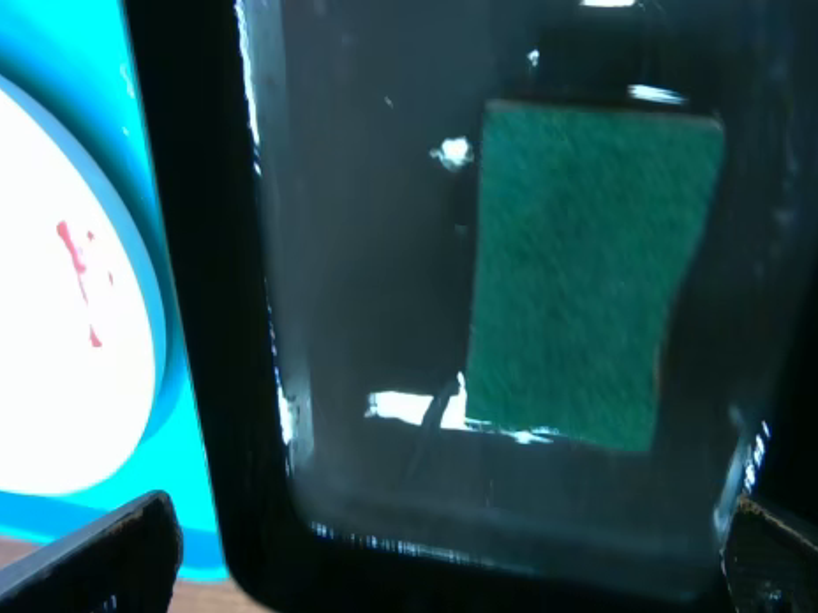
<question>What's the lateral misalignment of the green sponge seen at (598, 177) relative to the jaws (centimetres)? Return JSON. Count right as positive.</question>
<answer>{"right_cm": 3.6}</answer>
